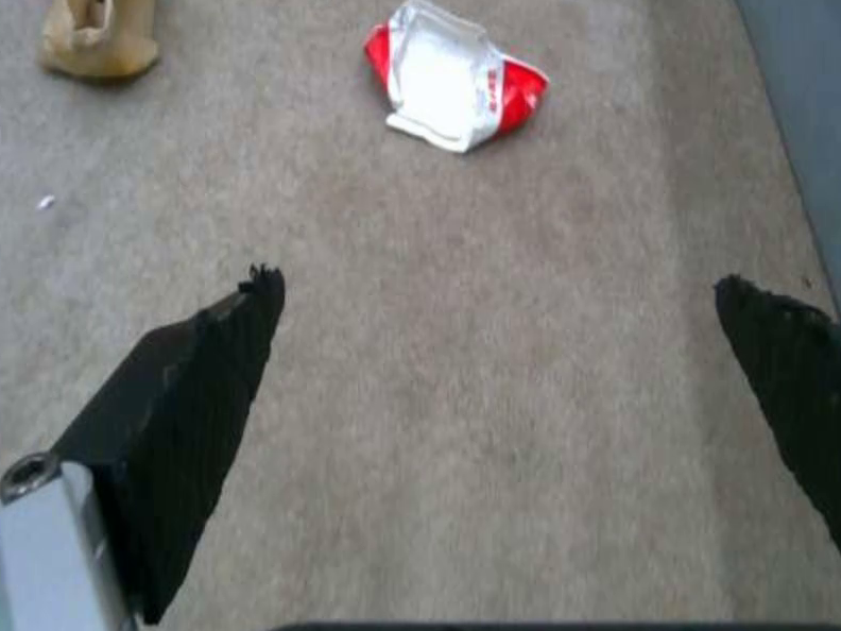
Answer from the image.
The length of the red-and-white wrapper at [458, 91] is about 141 millimetres.
